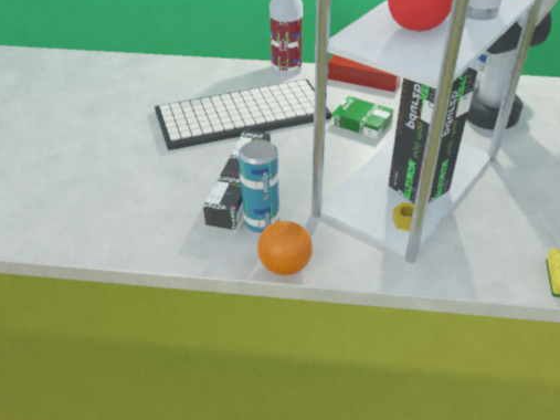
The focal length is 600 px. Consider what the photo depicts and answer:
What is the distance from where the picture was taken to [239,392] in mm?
1447

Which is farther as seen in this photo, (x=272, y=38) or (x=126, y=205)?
(x=272, y=38)

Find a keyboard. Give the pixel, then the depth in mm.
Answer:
(236,114), 1083 mm

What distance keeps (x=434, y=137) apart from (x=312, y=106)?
44.3cm

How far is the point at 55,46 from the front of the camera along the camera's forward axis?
156.6 cm

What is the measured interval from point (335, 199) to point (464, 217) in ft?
0.65

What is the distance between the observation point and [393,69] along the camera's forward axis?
68.0 cm

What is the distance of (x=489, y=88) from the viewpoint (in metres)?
1.04

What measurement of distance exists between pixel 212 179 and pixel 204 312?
74.5cm

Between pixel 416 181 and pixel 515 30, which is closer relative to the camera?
pixel 416 181

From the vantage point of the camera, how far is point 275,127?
42.09 inches

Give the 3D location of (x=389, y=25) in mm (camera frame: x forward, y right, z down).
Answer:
(757, 138, -231)

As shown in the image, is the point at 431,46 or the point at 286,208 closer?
the point at 431,46

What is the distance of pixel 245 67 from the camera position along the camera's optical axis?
4.075ft

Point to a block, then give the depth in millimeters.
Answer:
(361, 74), 1168 millimeters

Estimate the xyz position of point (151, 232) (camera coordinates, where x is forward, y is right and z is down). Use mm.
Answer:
(883, -188, 34)

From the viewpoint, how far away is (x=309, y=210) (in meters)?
0.91

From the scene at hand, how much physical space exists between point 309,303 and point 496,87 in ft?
2.73

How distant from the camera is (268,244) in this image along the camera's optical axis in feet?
2.55

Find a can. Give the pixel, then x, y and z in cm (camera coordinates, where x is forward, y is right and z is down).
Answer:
(260,184), at (81.1, -2.7, -3.5)
